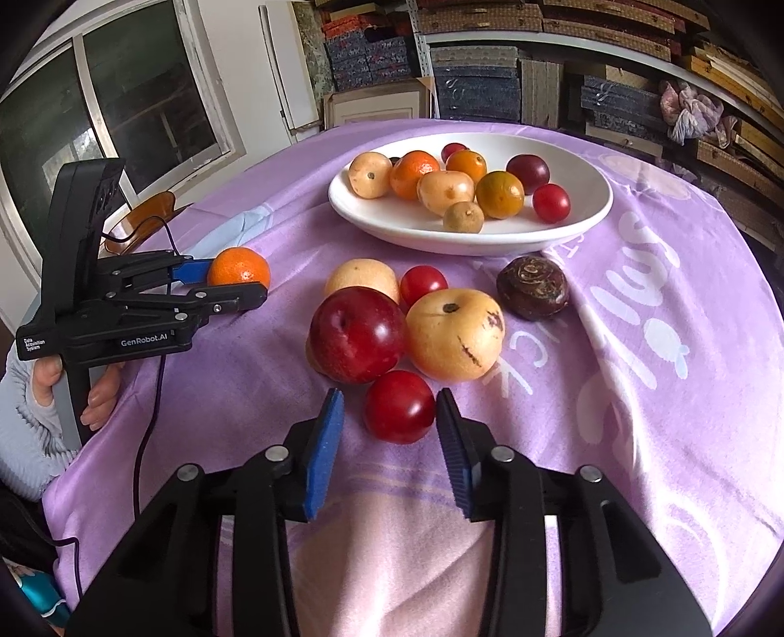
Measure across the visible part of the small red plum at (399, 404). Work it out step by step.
Actual span ≈ 3.1 cm
Edge pixels: (399, 370), (399, 444)
Span in pixels = 444 - 370 = 74 px
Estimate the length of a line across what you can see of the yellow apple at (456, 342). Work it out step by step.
Actual span ≈ 4.3 cm
Edge pixels: (452, 288), (459, 382)
Span in pixels = sqrt((459 - 452)^2 + (382 - 288)^2) = 94 px
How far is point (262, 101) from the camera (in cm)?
111.4
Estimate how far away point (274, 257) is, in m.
0.246
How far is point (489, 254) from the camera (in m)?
0.180
